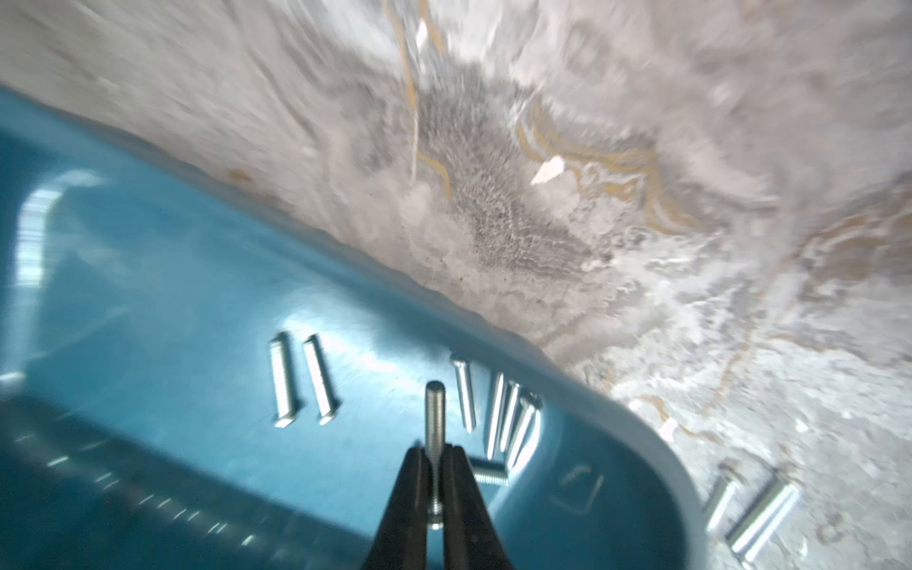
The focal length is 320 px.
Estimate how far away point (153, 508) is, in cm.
14.1
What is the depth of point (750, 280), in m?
0.128
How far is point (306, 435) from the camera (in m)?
0.141
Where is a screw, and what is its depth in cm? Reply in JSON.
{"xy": [327, 404], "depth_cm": 13.6}
